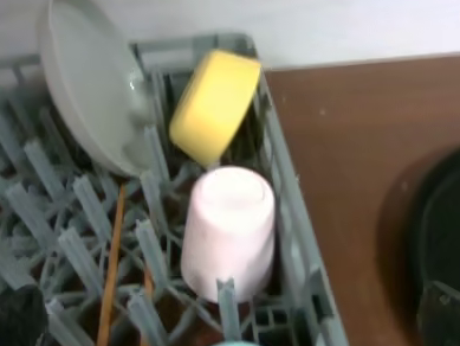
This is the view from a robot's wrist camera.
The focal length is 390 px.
Input: How far ahead, along the approach direction, is the pink cup from the gripper fingers?
Output: 136 millimeters
Input: How far forward of the tool tip is the chopstick at [104, 343], along the tool axis?
Output: 122 millimeters
Input: Is the chopstick at [104, 343] positioned to the left or right of the gripper in this frame?
Output: left
Input: Determine the left-right offset of the pink cup from the fingertips.
Output: left by 4 millimeters
